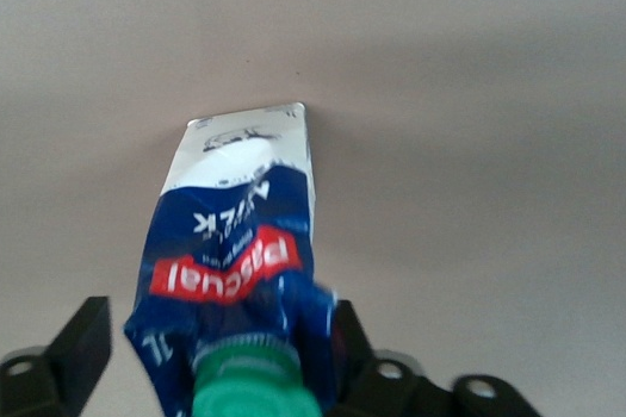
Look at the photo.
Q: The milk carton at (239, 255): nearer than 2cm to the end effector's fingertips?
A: No
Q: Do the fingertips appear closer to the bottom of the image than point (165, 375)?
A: No
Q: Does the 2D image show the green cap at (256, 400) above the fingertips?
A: No
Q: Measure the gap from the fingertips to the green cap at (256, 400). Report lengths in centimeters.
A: 4.6
